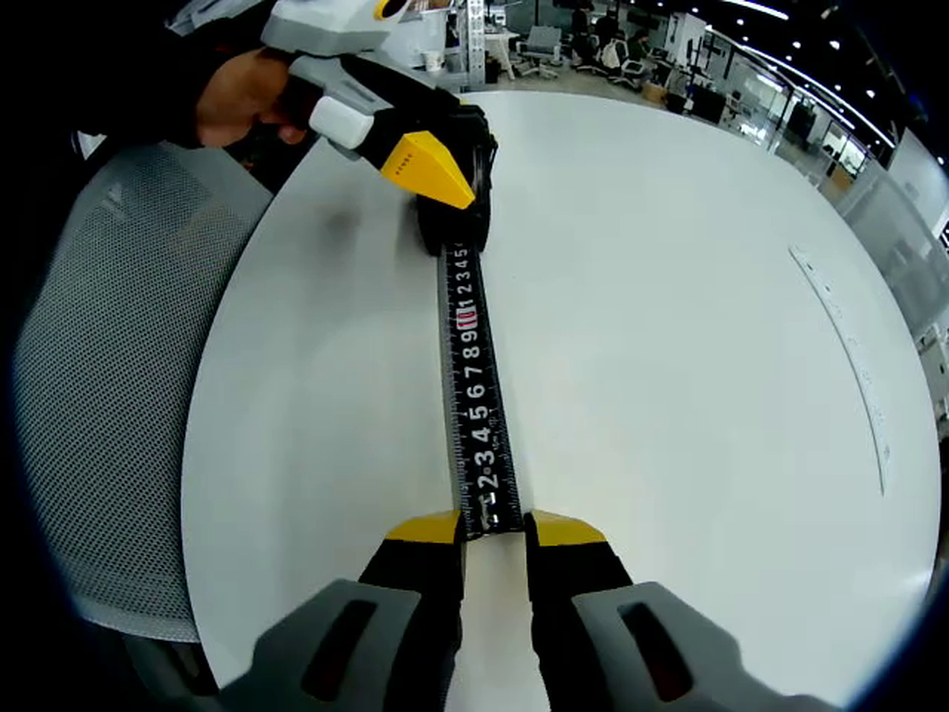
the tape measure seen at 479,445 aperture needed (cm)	2.4
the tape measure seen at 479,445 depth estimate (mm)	127
